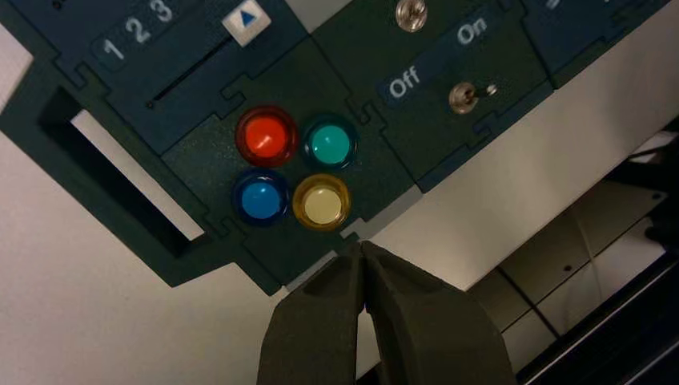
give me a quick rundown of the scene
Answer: A dark panel made of interlocking puzzle-like pieces sits at an angle on a pale surface, with a cluster of four coloured round buttons, a slider and metal toggle switches. Dark gripper fingers come in from the bottom edge, pointing toward the panel. On the right, past the edge of the pale surface, there are light panels and some dark equipment.
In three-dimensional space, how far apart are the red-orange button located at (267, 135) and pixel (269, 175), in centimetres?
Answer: Roughly 2.2 centimetres.
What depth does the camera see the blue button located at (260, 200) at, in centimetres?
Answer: It's about 18.5 centimetres away.
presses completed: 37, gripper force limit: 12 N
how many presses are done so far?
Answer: 37 presses have been completed.
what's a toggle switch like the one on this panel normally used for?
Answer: turning something on or off
